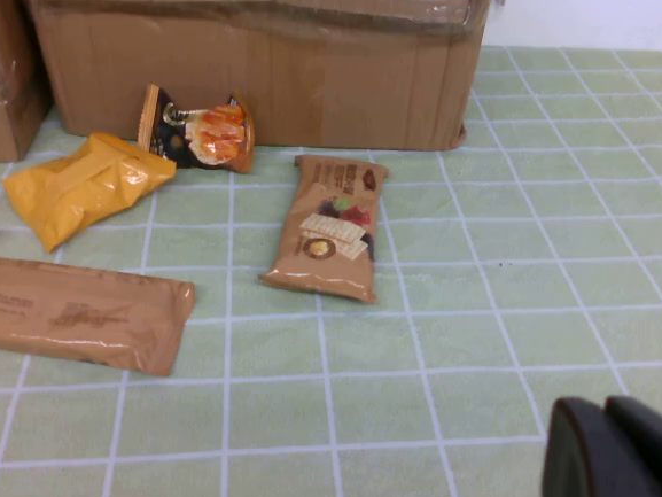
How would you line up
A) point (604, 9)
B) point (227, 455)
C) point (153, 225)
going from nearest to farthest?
point (227, 455)
point (153, 225)
point (604, 9)

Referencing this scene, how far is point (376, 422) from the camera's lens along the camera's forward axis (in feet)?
1.052

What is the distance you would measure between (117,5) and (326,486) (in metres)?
0.303

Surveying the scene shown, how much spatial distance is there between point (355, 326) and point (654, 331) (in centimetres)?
16.1

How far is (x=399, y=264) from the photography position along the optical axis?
0.405 meters

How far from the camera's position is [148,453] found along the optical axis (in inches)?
11.86

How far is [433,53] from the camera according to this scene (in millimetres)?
447

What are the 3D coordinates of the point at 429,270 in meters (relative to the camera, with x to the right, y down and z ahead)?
(0.057, 0.013, 0.403)

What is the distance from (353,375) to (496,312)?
0.092m

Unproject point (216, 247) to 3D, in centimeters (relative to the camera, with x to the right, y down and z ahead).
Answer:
(-6.7, -0.1, 40.8)

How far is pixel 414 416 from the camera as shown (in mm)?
325

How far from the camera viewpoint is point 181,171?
46.5 centimetres

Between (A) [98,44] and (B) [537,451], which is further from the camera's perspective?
(A) [98,44]

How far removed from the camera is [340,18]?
0.427 m

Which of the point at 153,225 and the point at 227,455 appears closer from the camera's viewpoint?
the point at 227,455

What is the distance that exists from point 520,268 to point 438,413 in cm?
12.3

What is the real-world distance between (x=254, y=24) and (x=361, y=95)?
85mm

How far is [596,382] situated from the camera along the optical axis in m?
0.348

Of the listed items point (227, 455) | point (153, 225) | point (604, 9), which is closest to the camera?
point (227, 455)

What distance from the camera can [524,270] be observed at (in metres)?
0.409

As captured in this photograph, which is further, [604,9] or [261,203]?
[604,9]

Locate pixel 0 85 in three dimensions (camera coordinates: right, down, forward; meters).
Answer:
(-0.202, -0.100, 0.429)

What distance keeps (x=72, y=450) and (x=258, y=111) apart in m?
0.259
